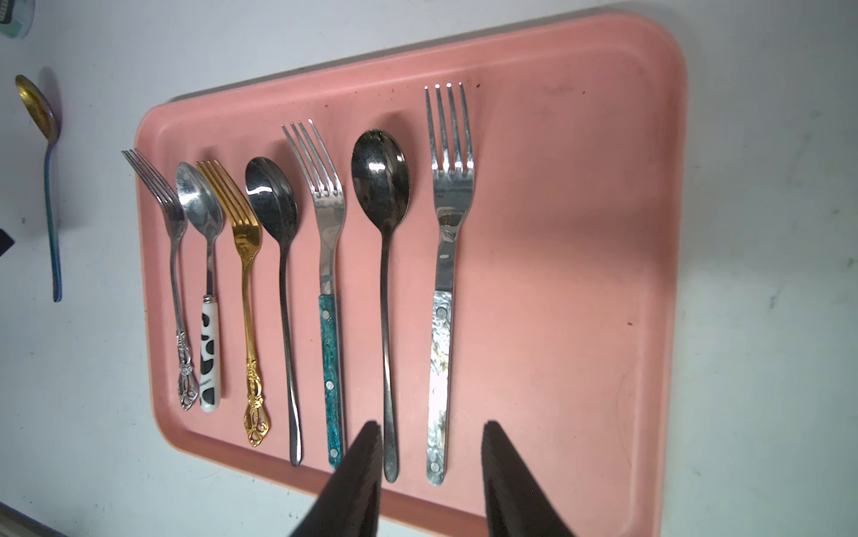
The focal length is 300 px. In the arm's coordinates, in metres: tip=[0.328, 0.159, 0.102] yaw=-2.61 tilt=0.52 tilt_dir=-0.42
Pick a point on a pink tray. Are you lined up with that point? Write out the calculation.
Pink tray: pixel (576, 88)
Where the gripper would land: (479, 348)
Offset right in the image ≈ 0.050 m
Offset up in the image ≈ 0.133 m
Image right, in the arm's axes = (cos(yaw), sin(yaw)) = (cos(-2.61), sin(-2.61)) = (-0.862, -0.507)
Image up, in the arm's axes = (-sin(yaw), cos(yaw)) = (0.507, -0.862)
Move = offset right * image right + offset up * image up = 0.050 * (-0.862, -0.507) + 0.133 * (0.507, -0.862) = (0.024, -0.140) m
Target = tip + move = (0.328, 0.159) + (0.024, -0.140) = (0.352, 0.019) m
Length of the move = sqrt(0.024^2 + (-0.140)^2) = 0.142 m
Lined up (within 0.02 m)? 0.142 >= 0.02, so no
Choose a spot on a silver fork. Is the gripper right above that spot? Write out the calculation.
Silver fork: pixel (153, 180)
Where the gripper would land: (479, 348)
Offset right in the image ≈ -0.259 m
Offset up in the image ≈ 0.106 m
Image right, in the arm's axes = (cos(yaw), sin(yaw)) = (cos(-2.61), sin(-2.61)) = (-0.862, -0.507)
Image up, in the arm's axes = (-sin(yaw), cos(yaw)) = (0.507, -0.862)
Move = offset right * image right + offset up * image up = -0.259 * (-0.862, -0.507) + 0.106 * (0.507, -0.862) = (0.277, 0.040) m
Target = tip + move = (0.328, 0.159) + (0.277, 0.040) = (0.605, 0.199) m
Length of the move = sqrt(0.277^2 + 0.040^2) = 0.280 m
Lined up (within 0.02 m)? 0.280 >= 0.02, so no
